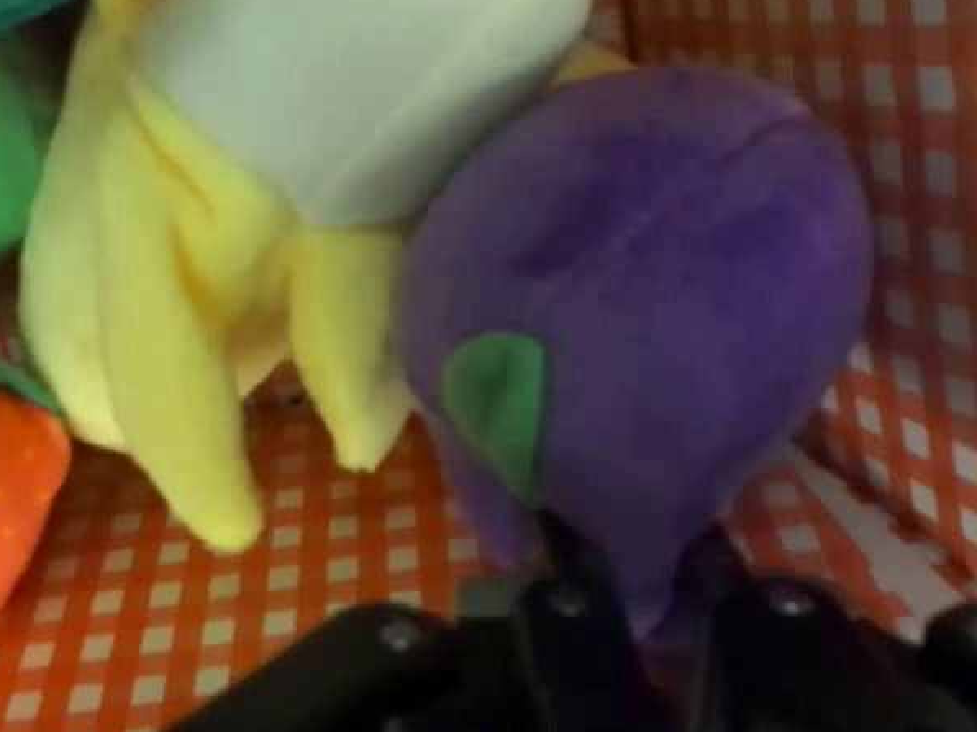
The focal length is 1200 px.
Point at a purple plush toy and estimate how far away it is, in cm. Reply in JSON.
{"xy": [633, 290], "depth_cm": 13.8}
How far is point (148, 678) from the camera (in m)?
0.193
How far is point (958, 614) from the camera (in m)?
0.123
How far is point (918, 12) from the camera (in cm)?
14.9
